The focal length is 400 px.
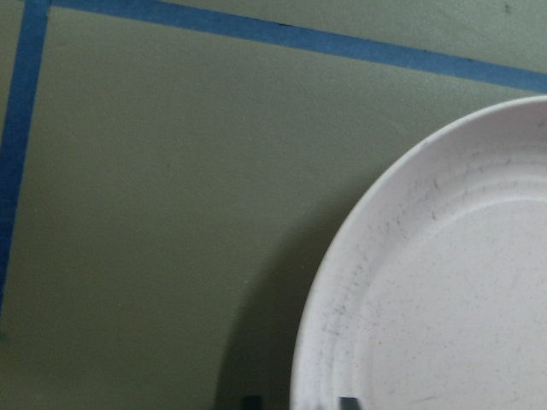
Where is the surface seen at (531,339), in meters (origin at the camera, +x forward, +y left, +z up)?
(0.180, -0.117, -0.060)

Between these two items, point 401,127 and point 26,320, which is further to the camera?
point 401,127

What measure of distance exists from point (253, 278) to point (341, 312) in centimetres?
3.9

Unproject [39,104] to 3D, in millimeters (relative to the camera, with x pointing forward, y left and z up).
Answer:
(161, 95, 42)

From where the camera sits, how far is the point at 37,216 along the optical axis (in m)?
0.16

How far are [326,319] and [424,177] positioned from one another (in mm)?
72

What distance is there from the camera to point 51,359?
158 millimetres

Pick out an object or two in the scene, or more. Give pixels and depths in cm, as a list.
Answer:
- pink plate (444,282): 17.7 cm

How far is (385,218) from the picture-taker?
0.17 meters

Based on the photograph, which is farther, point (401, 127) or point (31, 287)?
point (401, 127)

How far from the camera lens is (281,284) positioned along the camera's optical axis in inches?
6.73

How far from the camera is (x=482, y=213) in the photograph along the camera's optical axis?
0.592 ft

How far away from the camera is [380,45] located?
18.1 cm

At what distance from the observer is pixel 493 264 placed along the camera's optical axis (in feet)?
0.59

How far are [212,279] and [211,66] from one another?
0.09 m

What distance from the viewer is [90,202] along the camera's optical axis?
16.2 centimetres

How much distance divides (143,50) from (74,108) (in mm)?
37
